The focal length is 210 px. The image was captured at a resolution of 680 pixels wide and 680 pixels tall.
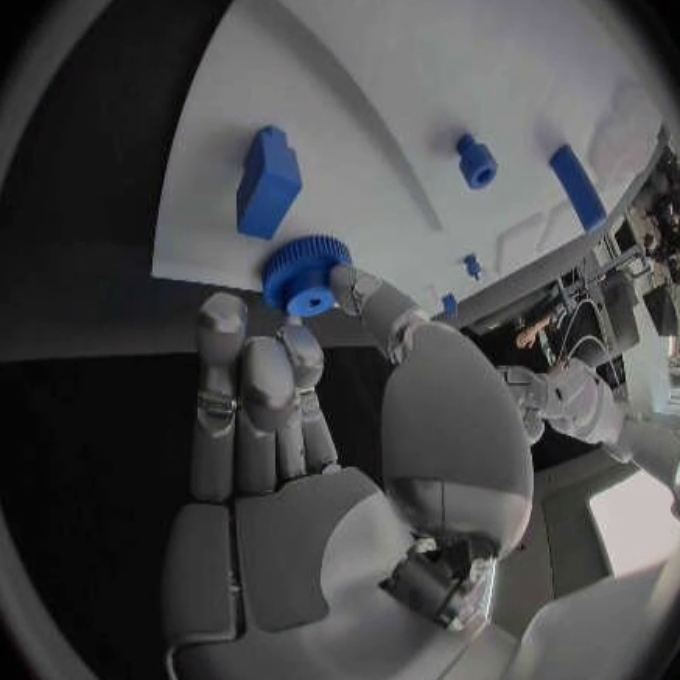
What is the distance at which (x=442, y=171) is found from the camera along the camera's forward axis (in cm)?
7.7

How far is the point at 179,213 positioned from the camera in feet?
0.219

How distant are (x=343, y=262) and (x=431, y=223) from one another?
6.5 cm

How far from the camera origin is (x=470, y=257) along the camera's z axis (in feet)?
0.587

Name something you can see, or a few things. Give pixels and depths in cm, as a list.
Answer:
- blue gear (302, 274): 11.5 cm
- blue block (268, 181): 4.8 cm

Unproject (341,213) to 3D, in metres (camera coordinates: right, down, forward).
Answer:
(0.001, -0.052, 0.102)

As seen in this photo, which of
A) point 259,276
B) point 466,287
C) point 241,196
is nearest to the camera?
point 241,196

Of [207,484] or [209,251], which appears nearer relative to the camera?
[207,484]

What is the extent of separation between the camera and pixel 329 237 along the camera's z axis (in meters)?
0.114

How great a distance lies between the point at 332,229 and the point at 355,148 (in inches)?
1.71

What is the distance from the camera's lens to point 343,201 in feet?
0.309

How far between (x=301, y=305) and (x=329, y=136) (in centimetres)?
7.9

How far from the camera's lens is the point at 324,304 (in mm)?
134

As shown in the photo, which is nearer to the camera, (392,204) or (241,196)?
(241,196)

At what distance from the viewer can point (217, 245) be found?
0.092 metres

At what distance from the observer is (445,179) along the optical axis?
8.3 centimetres

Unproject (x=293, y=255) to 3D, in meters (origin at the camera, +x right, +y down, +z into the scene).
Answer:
(-0.025, -0.036, 0.106)
